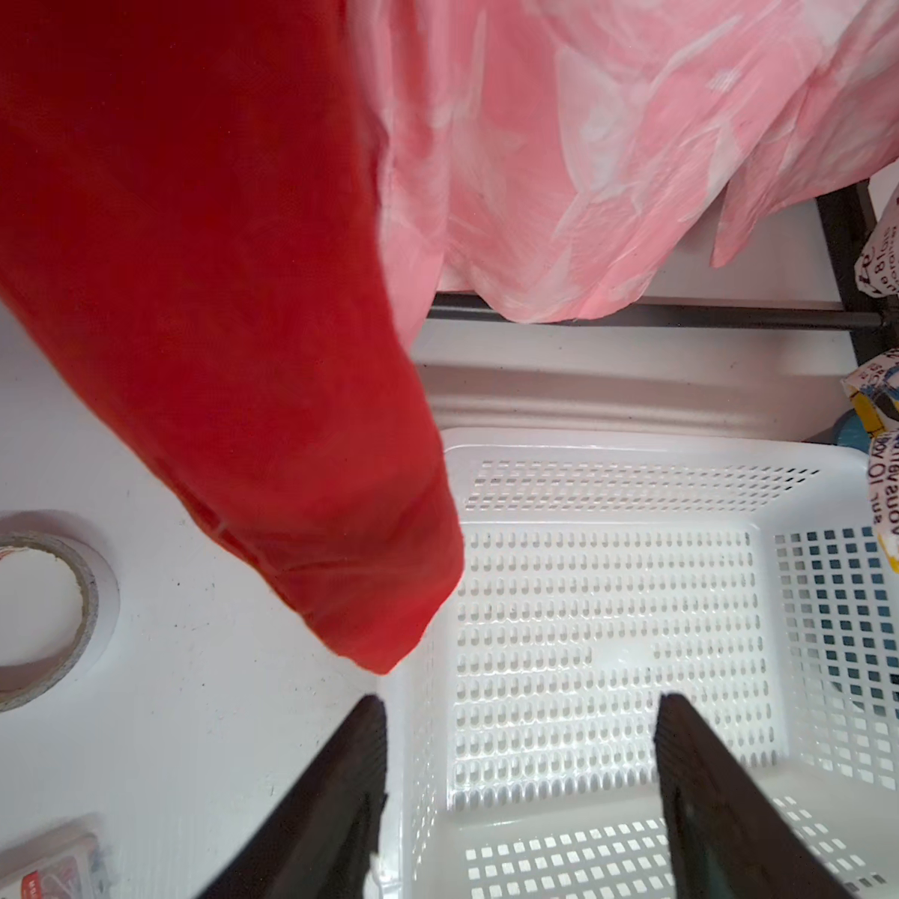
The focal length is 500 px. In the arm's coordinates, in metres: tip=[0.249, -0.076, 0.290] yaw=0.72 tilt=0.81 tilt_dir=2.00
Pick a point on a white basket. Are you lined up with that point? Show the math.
White basket: pixel (675, 563)
Where the gripper would land if lowered vertically: (408, 643)
Error right in the picture ~ 0.210 m
Error up in the picture ~ 0.053 m
Picture right, in the arm's axes = (cos(yaw), sin(yaw)) = (cos(0.72), sin(0.72)) = (0.752, 0.659)
Picture up, in the arm's axes = (-sin(yaw), cos(yaw)) = (-0.659, 0.752)
Move = error right * picture right + error up * picture up = 0.210 * (0.752, 0.659) + 0.053 * (-0.659, 0.752) = (0.123, 0.178) m
Goal = tip + move = (0.249, -0.076) + (0.123, 0.178) = (0.372, 0.102) m
Length of the move = sqrt(0.123**2 + 0.178**2) = 0.216 m
Lined up (within 0.02 m)? 0.216 >= 0.02, so no
